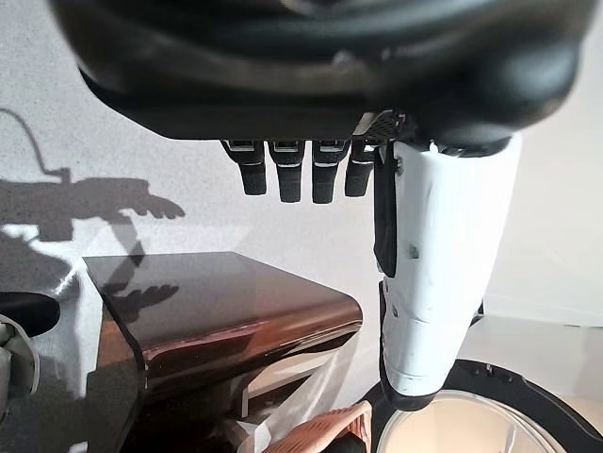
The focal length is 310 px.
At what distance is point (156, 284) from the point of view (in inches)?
14.71

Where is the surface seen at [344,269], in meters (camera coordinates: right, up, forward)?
(0.100, -0.130, 0.848)

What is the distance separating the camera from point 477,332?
4.310 feet

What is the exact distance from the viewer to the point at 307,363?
1.102 feet

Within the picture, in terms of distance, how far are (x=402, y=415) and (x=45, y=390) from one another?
0.52m

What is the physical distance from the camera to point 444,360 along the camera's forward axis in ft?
0.28

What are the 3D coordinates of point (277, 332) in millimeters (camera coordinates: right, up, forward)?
(-31, -108, 299)

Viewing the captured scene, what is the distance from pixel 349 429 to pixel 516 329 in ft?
4.41

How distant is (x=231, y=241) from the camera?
61.7 centimetres

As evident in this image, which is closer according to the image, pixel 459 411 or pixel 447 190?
pixel 447 190

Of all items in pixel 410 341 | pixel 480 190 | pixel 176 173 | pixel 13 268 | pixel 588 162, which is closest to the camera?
pixel 480 190

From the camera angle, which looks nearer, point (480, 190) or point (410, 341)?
point (480, 190)

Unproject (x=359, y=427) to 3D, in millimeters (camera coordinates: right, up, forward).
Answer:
(53, -213, 317)

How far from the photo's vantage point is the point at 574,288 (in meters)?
1.26

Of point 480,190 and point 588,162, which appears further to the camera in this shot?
point 588,162

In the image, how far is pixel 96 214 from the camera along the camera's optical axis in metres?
0.47

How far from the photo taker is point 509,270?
141.0 centimetres

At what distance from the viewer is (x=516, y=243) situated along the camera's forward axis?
4.491 feet

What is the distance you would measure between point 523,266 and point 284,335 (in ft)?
4.80

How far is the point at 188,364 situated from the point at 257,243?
42.4cm

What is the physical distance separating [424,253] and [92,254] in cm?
53.8

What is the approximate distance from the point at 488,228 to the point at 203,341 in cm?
24.8

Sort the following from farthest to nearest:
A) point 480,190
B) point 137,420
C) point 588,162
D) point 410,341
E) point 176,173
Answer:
point 588,162 → point 176,173 → point 137,420 → point 410,341 → point 480,190
